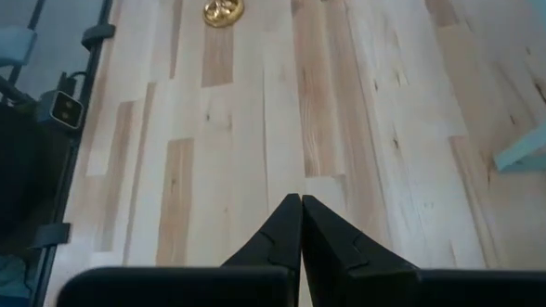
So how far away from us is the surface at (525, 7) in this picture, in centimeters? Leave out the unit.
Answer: 35.7
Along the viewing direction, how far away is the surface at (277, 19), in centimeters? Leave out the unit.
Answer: 43.8
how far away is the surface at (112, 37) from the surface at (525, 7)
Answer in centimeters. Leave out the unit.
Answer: 58.7
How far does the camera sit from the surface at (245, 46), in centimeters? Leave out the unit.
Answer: 43.2
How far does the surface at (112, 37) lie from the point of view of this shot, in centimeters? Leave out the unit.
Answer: 50.5
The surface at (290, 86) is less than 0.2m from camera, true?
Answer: no
